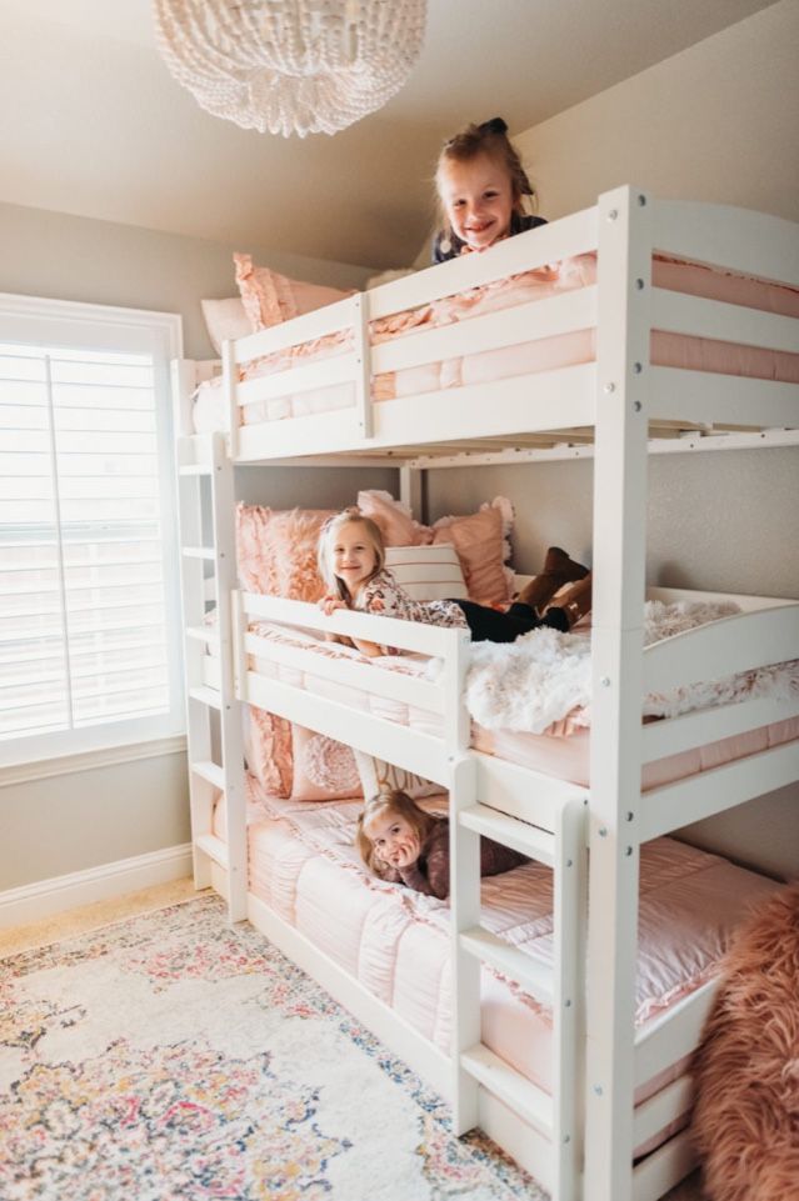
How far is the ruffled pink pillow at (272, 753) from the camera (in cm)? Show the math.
Edge pixels: (267, 712), (270, 796)
Physical span ≈ 28.9 cm
Span in pixels = √((270 − 267)² + (796 − 712)²) = 84 px
Focal length ≈ 820 px
Distance = focal length × physical span ÷ span in pixels = 820 × 28.9 ÷ 84 = 282.1 cm
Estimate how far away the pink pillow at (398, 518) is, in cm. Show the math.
Edge pixels: (359, 491), (421, 546)
Physical span ≈ 29.2 cm
Span in pixels = √((421 − 359)² + (546 − 491)²) = 83 px
Distance = focal length × physical span ÷ span in pixels = 820 × 29.2 ÷ 83 = 288.5 cm
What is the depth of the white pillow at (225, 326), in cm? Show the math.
Edge pixels: (201, 300), (220, 354)
Physical span ≈ 20.4 cm
Span in pixels = √((220 − 201)² + (354 − 300)²) = 57 px
Distance = focal length × physical span ÷ span in pixels = 820 × 20.4 ÷ 57 = 293.5 cm
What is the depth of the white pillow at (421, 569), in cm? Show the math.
Edge pixels: (386, 567), (462, 567)
Physical span ≈ 25.1 cm
Span in pixels = 462 − 386 = 76 px
Distance = focal length × physical span ÷ span in pixels = 820 × 25.1 ÷ 76 = 270.8 cm
